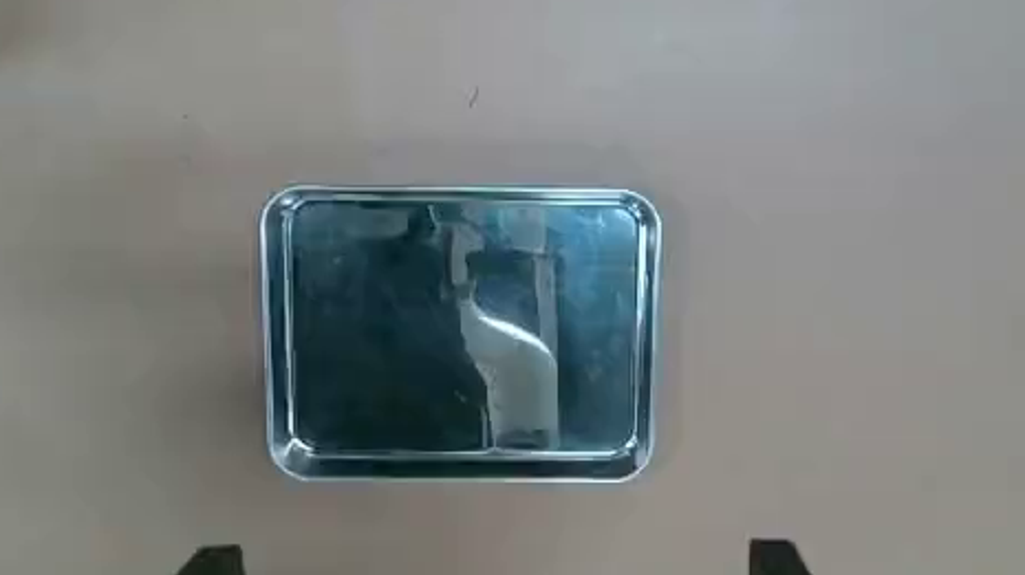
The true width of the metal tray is 10.5 in.
